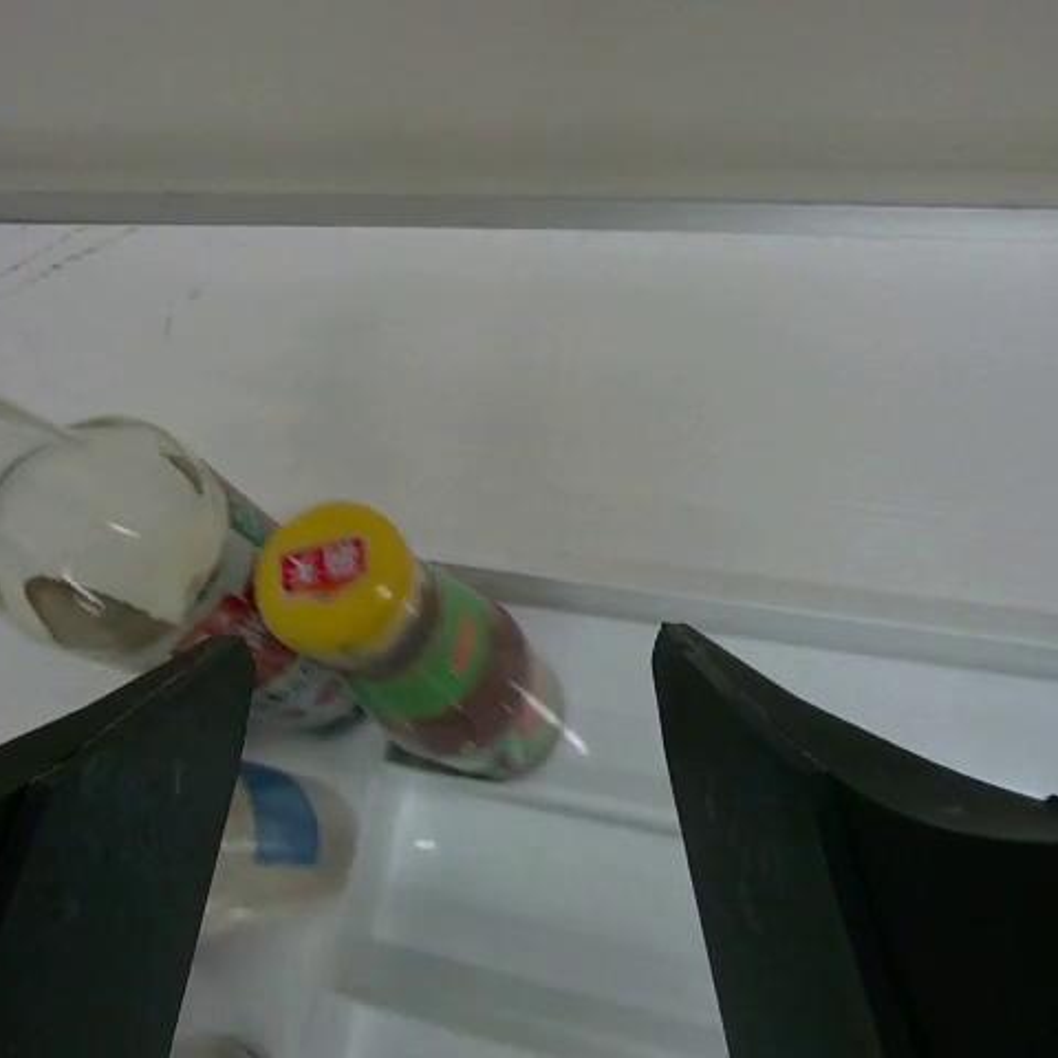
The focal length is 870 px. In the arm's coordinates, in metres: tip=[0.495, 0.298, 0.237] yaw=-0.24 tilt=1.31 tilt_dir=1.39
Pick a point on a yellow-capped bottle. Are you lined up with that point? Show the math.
Yellow-capped bottle: pixel (439, 662)
Spot straight below the gripper: (588, 803)
Offset right in the image ≈ -0.017 m
Offset up in the image ≈ 0.014 m
Image right, in the arm's axes = (cos(yaw), sin(yaw)) = (cos(-0.24), sin(-0.24)) = (0.971, -0.238)
Image up, in the arm's axes = (-sin(yaw), cos(yaw)) = (0.238, 0.971)
Move = offset right * image right + offset up * image up = -0.017 * (0.971, -0.238) + 0.014 * (0.238, 0.971) = (-0.013, 0.018) m
New position = tip + move = (0.495, 0.298) + (-0.013, 0.018) = (0.482, 0.316) m
Length of the move = sqrt((-0.013)^2 + 0.018^2) = 0.022 m
Lined up (within 0.02 m)? 0.022 >= 0.02, so no
